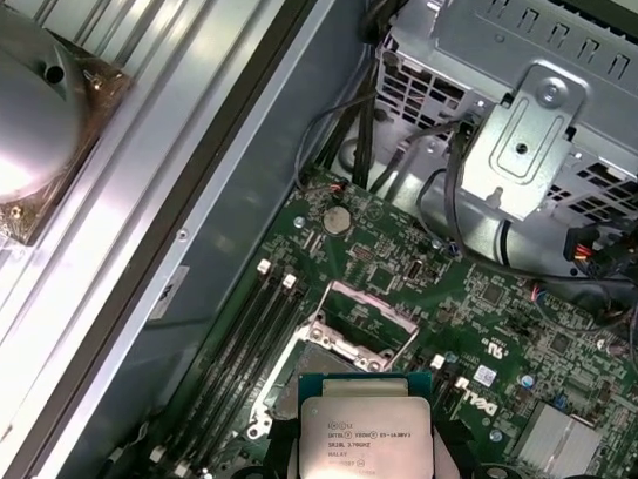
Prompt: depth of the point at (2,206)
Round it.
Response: Roughly 38cm

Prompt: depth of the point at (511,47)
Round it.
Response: Roughly 26cm

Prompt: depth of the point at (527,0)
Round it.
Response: Roughly 26cm

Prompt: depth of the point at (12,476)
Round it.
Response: Roughly 18cm

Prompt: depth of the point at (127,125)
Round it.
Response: Roughly 38cm

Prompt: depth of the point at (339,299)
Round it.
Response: Roughly 33cm

